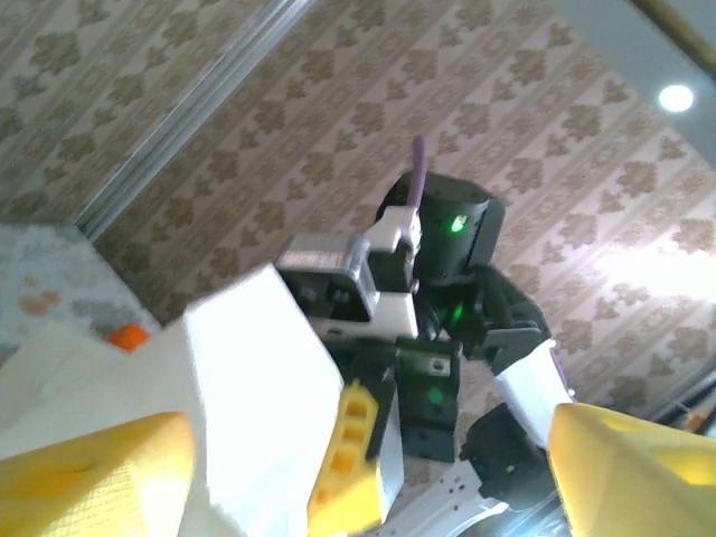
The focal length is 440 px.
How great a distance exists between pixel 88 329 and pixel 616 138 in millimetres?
955

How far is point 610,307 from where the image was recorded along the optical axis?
79.4 centimetres

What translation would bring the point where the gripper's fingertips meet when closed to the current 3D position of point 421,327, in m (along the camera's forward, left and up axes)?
(0.172, -0.034, -0.001)

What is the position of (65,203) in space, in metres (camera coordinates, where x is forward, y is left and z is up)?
(0.828, 0.569, 0.127)

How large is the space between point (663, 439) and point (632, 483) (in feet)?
0.042

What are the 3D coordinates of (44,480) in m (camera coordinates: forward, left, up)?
(0.072, 0.053, -0.035)

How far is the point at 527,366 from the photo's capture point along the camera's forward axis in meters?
0.363

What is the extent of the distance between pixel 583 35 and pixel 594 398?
662 millimetres

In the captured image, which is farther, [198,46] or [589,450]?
[198,46]

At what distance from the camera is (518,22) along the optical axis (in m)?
0.784

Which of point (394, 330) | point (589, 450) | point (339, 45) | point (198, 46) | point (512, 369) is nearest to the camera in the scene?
point (589, 450)

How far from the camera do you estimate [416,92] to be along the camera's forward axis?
817mm

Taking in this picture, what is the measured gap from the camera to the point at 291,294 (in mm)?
206

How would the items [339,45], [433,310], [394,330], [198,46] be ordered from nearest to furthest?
1. [394,330]
2. [433,310]
3. [198,46]
4. [339,45]

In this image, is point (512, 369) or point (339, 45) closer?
point (512, 369)

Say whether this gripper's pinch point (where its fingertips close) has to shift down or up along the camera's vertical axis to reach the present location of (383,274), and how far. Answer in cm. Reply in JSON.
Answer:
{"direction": "up", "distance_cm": 3.2}

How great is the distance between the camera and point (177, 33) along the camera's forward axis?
2.313 feet

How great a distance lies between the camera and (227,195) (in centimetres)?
87.9

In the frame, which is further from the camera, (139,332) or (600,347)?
(600,347)

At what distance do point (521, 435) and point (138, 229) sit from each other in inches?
32.49

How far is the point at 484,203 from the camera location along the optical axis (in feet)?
0.873

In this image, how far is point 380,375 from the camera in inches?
8.13

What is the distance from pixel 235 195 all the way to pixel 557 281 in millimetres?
645

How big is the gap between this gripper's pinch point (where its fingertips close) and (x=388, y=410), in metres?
0.103

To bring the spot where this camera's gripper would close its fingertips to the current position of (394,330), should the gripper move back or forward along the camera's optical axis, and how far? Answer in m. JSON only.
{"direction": "forward", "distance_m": 0.133}

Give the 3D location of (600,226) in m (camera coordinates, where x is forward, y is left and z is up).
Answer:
(0.788, -0.434, 0.078)

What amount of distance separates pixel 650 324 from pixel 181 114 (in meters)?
0.972
